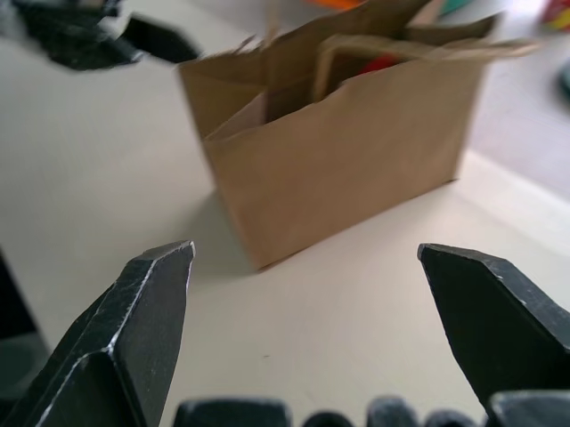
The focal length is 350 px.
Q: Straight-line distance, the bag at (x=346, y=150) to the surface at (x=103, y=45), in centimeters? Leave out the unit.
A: 19
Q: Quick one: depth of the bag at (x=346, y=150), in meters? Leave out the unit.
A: 0.25
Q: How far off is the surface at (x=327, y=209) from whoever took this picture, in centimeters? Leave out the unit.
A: 28
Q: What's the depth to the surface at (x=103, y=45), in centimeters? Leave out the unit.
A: 25
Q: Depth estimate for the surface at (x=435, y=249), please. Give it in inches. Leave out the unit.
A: 4
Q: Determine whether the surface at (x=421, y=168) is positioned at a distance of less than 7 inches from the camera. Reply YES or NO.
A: NO
